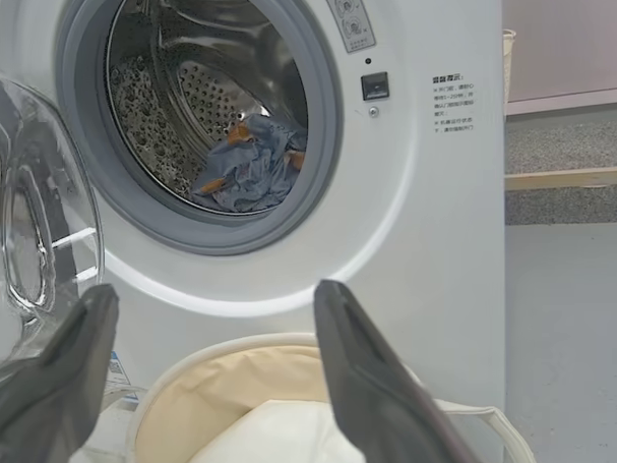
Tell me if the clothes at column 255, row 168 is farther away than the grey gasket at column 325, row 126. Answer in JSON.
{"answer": true}
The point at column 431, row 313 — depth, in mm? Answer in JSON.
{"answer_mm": 529}
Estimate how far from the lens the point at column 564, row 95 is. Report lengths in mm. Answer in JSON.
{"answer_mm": 1264}
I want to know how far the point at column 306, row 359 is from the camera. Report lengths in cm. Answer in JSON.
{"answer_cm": 59.6}
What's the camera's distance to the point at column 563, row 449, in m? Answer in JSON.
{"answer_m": 0.656}
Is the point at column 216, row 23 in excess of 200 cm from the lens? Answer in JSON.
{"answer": false}
